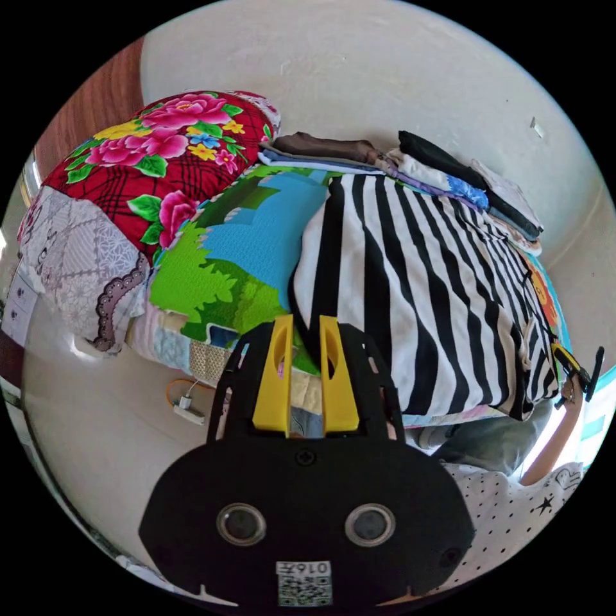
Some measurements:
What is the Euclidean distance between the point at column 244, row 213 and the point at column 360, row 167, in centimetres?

Roughly 49.5 cm.

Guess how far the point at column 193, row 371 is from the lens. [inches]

11.5 in.

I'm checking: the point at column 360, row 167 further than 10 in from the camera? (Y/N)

Y

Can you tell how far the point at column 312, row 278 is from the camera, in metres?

Looks like 0.314 m.

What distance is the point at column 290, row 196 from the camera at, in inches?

17.6 in.

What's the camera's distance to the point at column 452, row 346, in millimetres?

Looks like 273 mm.

